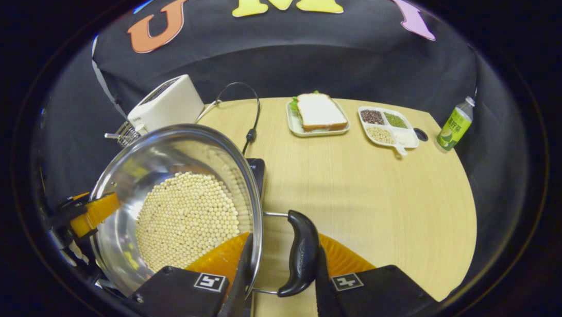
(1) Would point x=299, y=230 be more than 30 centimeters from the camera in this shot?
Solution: no
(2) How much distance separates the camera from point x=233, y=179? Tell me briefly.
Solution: About 18.2 centimeters from the camera.
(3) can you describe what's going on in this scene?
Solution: a gripper is next to a shiny metal pot with a black handle that holds lots of small pale round beads or beans. the pot is at the left of a light wooden table that also has a sandwich on a plate, a divided dish of small items, a bottle and a white appliance. dark fabric hangs behind it with colorful letters on it.
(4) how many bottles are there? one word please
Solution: one
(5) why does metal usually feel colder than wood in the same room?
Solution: metal conducts heat away from your hand faster than wood does.
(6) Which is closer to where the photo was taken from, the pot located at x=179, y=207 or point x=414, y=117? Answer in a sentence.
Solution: The pot located at x=179, y=207 is closest.
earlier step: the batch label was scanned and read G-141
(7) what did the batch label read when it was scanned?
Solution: G-141
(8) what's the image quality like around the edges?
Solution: dark, with strong fisheye distortion
